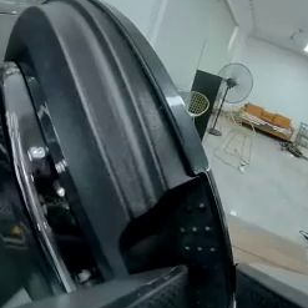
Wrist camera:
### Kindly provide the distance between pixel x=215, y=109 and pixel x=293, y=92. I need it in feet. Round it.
about 11 feet

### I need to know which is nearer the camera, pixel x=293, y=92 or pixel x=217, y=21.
pixel x=217, y=21

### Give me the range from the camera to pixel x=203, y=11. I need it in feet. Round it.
about 8 feet

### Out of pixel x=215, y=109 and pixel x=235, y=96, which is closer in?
pixel x=215, y=109

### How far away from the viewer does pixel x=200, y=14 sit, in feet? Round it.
about 8 feet

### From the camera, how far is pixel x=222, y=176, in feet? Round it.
about 6 feet

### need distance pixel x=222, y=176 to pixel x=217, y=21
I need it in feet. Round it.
about 10 feet

